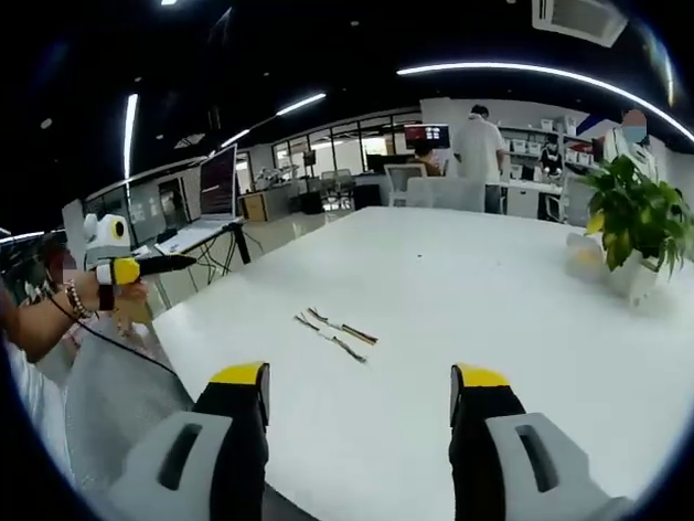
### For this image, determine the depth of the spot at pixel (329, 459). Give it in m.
0.178 m

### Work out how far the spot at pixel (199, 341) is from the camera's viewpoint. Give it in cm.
37.8 cm

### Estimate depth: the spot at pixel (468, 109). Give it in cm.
397.1 cm

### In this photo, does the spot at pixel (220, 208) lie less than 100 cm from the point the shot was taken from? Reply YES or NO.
YES

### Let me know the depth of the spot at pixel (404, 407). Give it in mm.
229 mm

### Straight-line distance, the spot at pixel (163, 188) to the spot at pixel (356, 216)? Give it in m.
5.636 m

